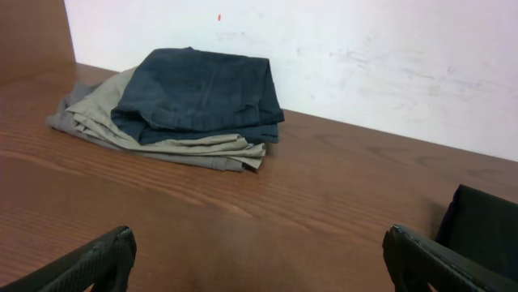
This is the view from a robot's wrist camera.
The black shirt at [486, 231] is positioned to the gripper's right.
Moving straight along its axis, the tool tip reaches the level of the black shirt at [486, 231] after 155 millimeters.
